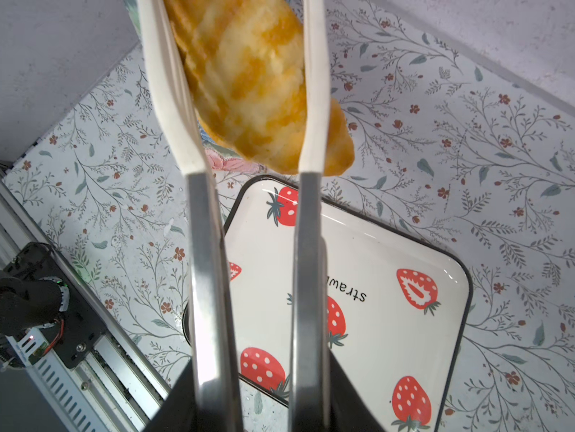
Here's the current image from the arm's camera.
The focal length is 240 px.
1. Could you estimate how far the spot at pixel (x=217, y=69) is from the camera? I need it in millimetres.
Approximately 97 millimetres.
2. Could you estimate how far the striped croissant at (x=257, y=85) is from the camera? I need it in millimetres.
Approximately 102 millimetres.
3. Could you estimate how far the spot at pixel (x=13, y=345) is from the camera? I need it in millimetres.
Approximately 338 millimetres.
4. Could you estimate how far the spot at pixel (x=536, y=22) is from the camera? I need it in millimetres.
Approximately 414 millimetres.
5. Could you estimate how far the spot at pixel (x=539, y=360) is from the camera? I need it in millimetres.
Approximately 358 millimetres.
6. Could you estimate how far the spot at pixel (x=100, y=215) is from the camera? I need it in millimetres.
Approximately 383 millimetres.
